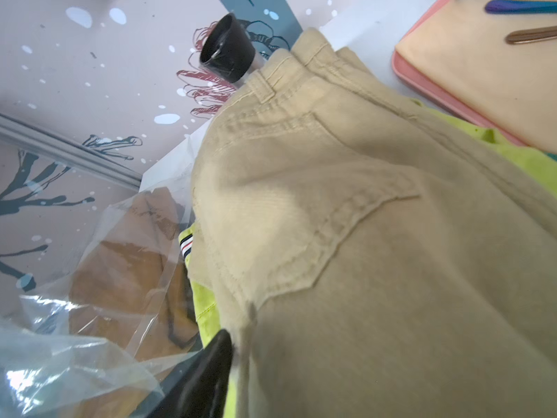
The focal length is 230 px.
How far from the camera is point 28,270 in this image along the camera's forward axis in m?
0.564

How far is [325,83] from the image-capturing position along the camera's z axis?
17.7 centimetres

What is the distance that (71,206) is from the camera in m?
0.647

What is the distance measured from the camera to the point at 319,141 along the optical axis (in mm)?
155

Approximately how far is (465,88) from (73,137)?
0.823 meters

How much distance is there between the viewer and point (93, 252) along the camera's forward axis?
0.285 m

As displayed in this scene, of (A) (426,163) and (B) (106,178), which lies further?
(B) (106,178)

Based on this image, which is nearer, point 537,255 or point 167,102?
point 537,255

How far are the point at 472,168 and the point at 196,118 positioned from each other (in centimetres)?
58.5

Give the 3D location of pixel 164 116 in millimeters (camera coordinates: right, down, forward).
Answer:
(-269, -205, 582)

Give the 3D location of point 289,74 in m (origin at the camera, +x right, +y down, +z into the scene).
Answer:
(0.010, -0.108, 0.201)

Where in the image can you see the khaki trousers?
(360, 253)

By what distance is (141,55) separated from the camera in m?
0.467

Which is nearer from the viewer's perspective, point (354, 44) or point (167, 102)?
point (354, 44)

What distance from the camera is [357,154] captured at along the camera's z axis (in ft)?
0.445

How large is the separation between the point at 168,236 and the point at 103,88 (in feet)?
1.307

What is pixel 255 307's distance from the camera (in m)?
0.107

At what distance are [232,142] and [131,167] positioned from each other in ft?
2.253
